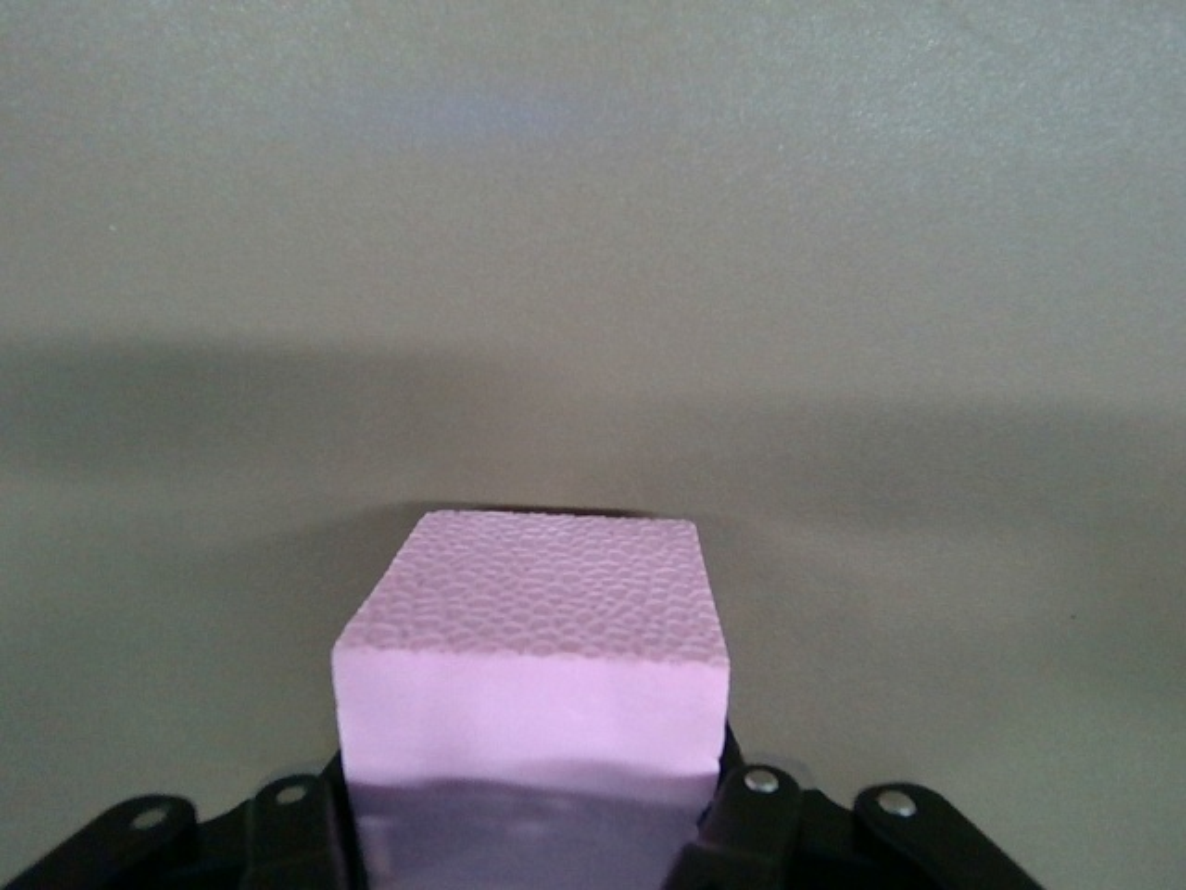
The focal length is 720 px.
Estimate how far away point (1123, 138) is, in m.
0.156
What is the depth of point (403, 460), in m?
0.176
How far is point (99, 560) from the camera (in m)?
0.184
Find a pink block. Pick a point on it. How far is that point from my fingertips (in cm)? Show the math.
Where the fingertips would meet: pixel (550, 709), depth ≈ 16.4 cm
Pink block: pixel (532, 659), depth ≈ 10.2 cm
Ahead = object depth − fingertip depth = 10.2 − 16.4 = -6.2 cm
Right of the fingertips ≈ 0.2 cm
Down from the fingertips ≈ -3.0 cm
Total distance = √(ahead² + right² + down²) = √((-6.2)² + 0.2² + (-3.0)²) = 6.9 cm
